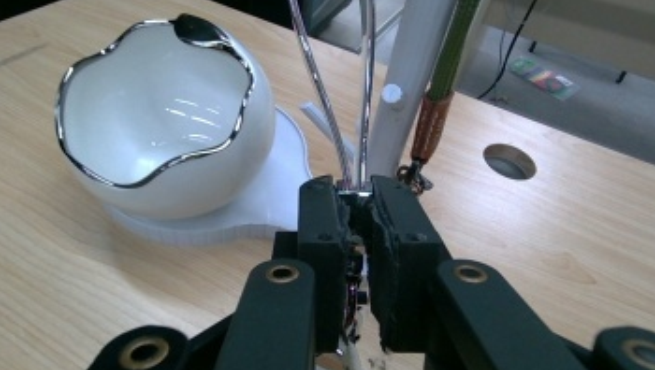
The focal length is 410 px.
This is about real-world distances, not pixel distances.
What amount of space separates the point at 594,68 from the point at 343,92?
2078 mm

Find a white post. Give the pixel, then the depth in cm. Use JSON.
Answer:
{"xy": [414, 68], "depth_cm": 17.7}

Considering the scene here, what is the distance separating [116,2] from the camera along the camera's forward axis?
501 millimetres

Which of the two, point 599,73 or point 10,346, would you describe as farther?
point 599,73

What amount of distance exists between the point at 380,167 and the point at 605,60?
138.2 cm

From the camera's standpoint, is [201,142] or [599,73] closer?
[201,142]

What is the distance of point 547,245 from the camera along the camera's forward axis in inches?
12.57

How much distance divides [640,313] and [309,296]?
323 millimetres

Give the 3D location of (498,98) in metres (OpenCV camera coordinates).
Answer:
(0.708, -0.360, 1.697)

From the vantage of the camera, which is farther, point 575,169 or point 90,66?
point 575,169

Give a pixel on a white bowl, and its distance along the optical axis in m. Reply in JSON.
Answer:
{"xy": [156, 124], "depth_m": 0.301}

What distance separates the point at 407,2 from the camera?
164mm

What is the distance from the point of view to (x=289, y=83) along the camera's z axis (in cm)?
42.7

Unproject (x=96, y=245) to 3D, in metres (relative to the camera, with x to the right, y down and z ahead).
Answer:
(-0.155, 0.041, 0.268)

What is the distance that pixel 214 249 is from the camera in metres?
0.28

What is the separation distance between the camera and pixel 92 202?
0.956ft

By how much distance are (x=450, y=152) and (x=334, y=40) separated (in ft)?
5.12

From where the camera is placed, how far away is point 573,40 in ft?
4.12

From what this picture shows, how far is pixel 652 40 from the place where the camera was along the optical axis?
1.18m
